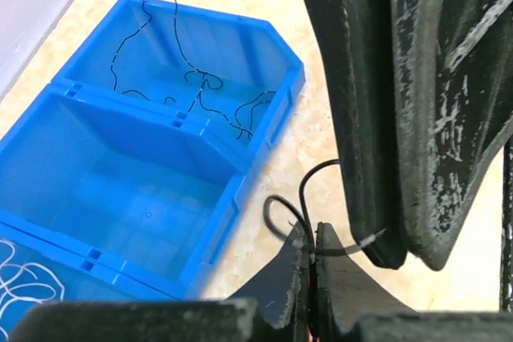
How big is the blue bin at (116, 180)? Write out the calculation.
True size: about 24.9 cm
Opposite edges: (10, 130), (232, 226)
Size in pixels = sqrt((232 - 10)^2 + (226 - 130)^2) = 242 px
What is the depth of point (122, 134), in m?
0.461
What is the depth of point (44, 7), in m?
0.672
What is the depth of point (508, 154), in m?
0.473
